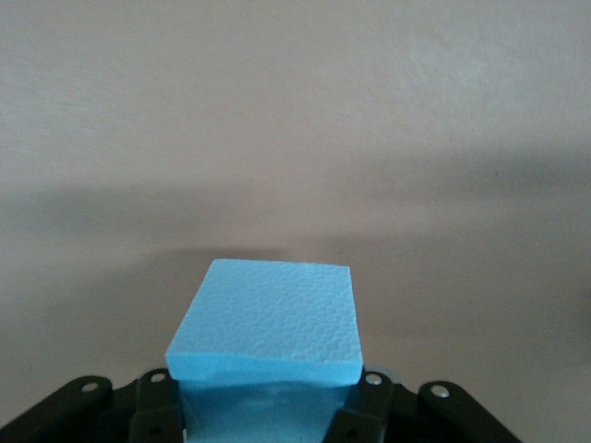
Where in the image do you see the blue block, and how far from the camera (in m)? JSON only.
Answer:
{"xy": [266, 326], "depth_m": 0.122}

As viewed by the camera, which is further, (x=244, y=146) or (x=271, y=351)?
(x=244, y=146)

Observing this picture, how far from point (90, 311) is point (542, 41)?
0.307 m

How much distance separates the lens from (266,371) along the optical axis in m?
0.110

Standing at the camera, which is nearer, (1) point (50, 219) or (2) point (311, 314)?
(2) point (311, 314)

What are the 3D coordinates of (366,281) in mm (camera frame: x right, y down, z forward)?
(43, 35, 226)

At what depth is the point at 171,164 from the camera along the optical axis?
0.204m

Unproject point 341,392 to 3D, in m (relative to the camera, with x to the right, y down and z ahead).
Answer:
(0.013, 0.053, 0.112)

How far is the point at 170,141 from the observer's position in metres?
0.201

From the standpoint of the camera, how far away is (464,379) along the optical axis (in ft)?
0.805

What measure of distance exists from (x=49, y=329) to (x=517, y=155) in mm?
308

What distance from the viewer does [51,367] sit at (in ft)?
0.763

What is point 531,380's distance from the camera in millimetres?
248

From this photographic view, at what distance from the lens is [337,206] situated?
0.702 ft

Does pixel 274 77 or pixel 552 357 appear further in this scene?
pixel 552 357

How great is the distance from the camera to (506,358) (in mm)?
242

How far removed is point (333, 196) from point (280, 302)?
0.312 feet

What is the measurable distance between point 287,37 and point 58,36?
0.398ft
